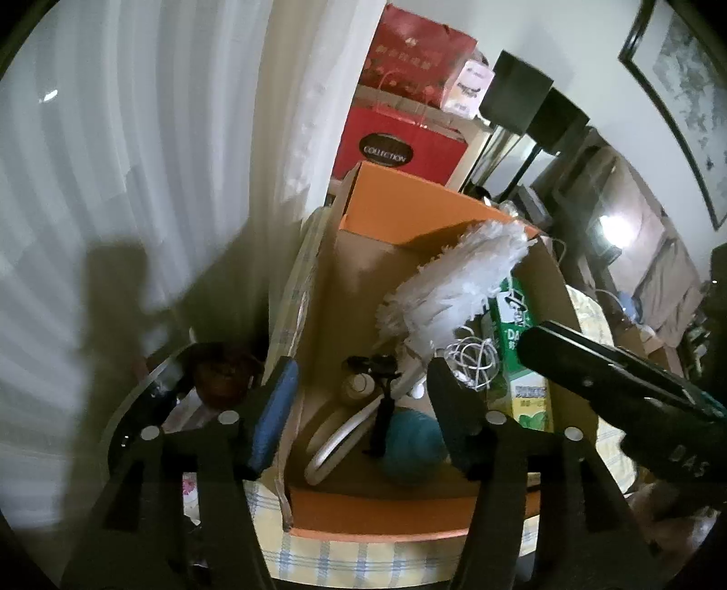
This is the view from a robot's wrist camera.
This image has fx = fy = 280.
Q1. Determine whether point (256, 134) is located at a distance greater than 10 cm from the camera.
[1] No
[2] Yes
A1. 2

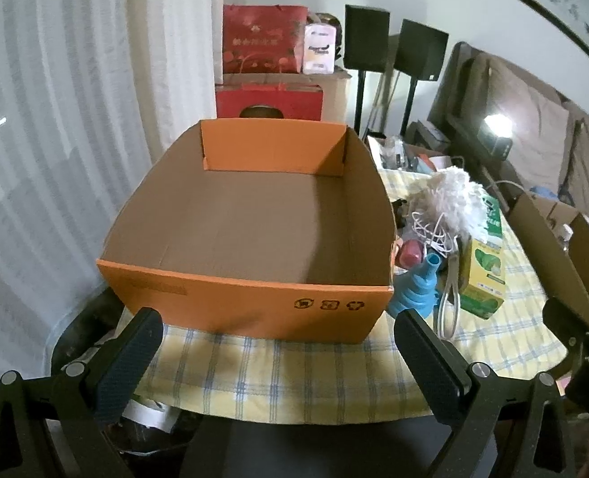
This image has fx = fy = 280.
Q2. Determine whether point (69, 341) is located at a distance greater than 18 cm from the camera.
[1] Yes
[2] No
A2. 1

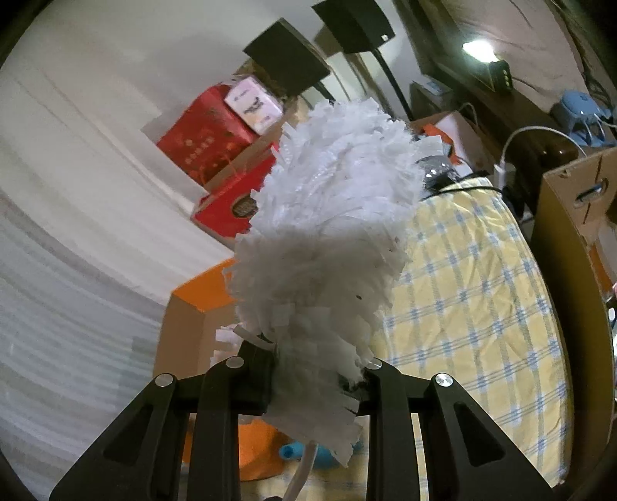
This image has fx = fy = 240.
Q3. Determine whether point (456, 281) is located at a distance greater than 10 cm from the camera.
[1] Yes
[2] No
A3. 1

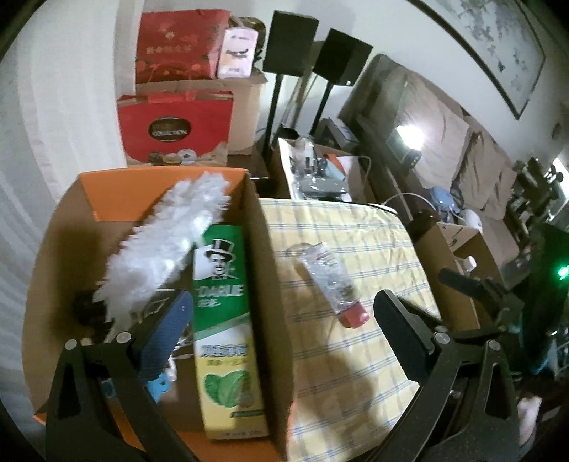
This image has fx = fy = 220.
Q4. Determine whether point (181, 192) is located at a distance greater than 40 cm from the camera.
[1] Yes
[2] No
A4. 2

